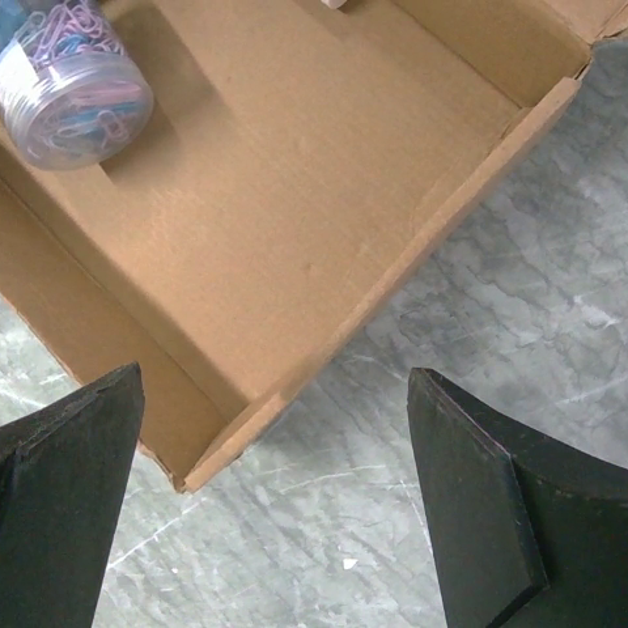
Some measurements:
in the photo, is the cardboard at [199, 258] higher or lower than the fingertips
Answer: higher
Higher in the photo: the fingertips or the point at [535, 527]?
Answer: the fingertips
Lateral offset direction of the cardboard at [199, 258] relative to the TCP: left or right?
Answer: left
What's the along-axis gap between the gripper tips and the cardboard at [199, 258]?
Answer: roughly 10.1 centimeters
